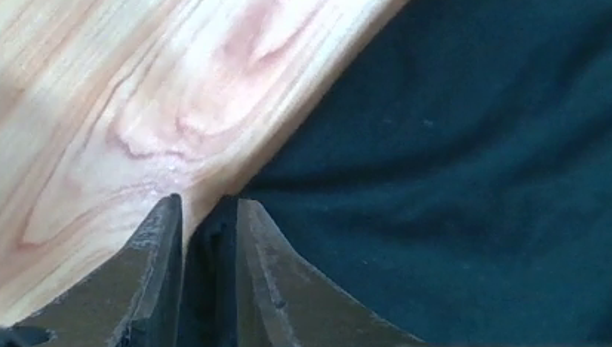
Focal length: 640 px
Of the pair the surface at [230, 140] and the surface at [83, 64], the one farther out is the surface at [230, 140].
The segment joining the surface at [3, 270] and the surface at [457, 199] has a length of 15 centimetres.
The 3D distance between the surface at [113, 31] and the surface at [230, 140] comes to 5 centimetres.
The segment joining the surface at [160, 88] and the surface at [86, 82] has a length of 2 centimetres.
